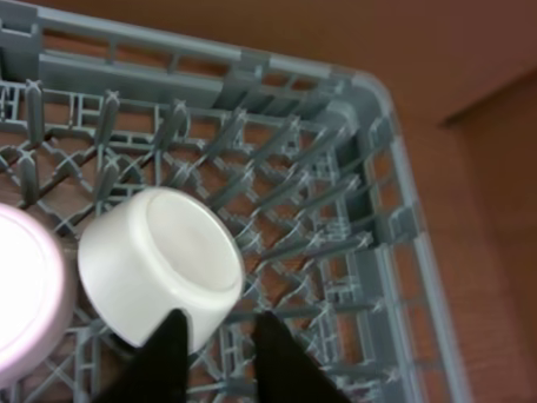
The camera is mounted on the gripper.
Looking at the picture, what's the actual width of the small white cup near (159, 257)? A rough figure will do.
10cm
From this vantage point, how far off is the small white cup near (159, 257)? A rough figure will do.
23cm
